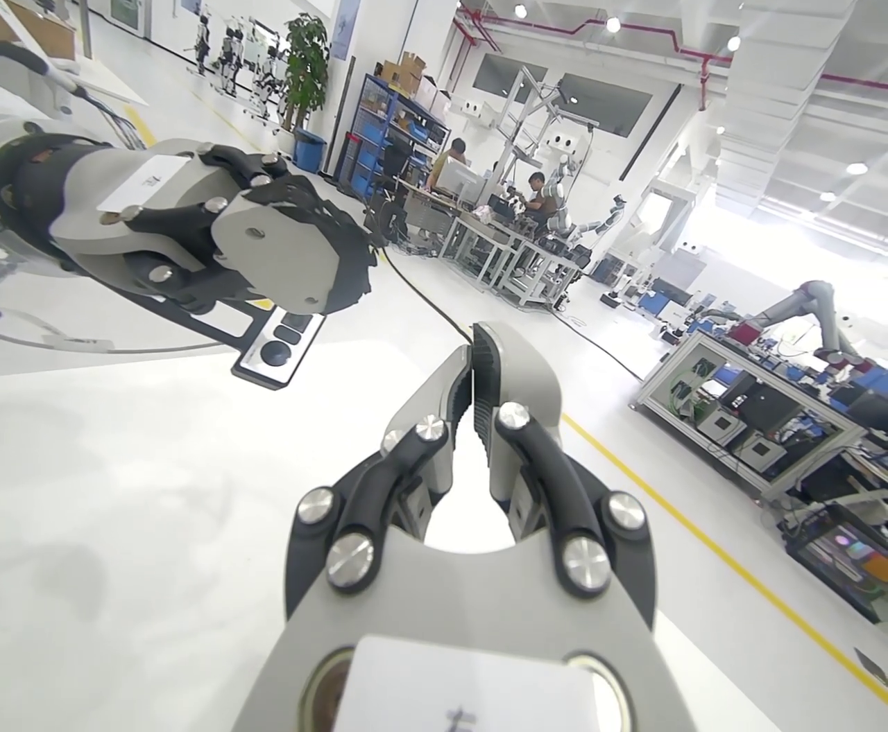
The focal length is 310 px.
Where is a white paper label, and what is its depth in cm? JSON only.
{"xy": [155, 174], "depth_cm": 13.5}
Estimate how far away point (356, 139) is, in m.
4.333
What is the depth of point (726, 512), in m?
2.112
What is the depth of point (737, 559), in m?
1.752
